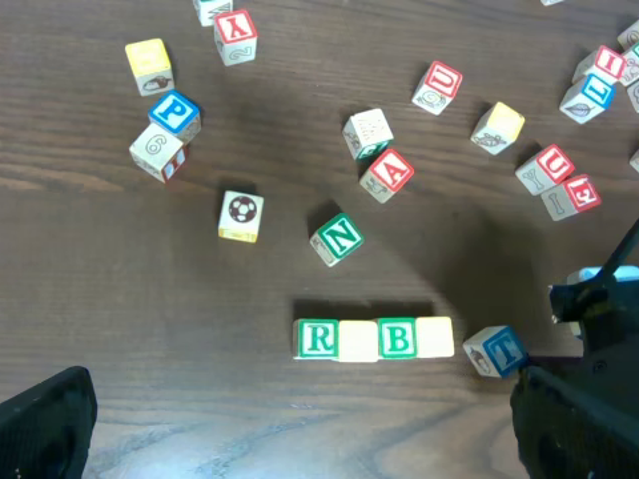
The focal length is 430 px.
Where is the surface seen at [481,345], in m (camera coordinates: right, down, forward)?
(0.122, 0.080, 0.332)

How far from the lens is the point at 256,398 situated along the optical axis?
326 millimetres

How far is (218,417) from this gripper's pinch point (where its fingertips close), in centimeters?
25.2

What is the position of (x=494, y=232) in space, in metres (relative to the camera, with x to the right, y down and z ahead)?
(0.160, -0.007, 0.403)

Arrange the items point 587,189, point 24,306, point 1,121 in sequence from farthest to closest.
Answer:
point 587,189
point 1,121
point 24,306

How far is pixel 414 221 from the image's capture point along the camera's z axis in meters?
0.388

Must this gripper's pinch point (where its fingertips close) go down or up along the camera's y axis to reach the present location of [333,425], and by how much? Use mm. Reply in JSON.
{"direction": "down", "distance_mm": 109}

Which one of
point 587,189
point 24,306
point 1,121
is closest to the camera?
point 24,306

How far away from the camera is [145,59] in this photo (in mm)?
341

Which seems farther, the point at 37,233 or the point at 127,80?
the point at 127,80

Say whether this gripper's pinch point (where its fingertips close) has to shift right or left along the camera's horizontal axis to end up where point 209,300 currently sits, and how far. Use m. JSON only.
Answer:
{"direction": "left", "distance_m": 0.081}

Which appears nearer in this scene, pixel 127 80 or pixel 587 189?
pixel 127 80

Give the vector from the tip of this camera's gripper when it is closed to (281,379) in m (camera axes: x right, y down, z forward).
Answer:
(-0.024, 0.075, 0.238)

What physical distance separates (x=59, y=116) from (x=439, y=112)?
340 millimetres

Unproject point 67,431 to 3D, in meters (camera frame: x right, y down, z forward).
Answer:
(-0.051, 0.039, 0.084)

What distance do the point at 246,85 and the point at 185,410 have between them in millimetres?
277

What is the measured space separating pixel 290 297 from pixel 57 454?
0.269m

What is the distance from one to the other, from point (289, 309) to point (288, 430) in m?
0.091

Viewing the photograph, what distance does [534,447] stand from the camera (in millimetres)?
86

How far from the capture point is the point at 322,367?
34.1 centimetres

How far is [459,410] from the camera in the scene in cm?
35.6

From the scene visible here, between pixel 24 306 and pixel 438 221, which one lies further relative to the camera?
pixel 438 221

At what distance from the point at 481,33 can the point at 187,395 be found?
449 millimetres

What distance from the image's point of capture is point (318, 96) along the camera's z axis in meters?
0.400

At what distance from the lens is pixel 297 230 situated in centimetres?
36.4

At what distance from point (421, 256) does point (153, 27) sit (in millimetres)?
316

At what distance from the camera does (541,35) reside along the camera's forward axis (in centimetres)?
47.5
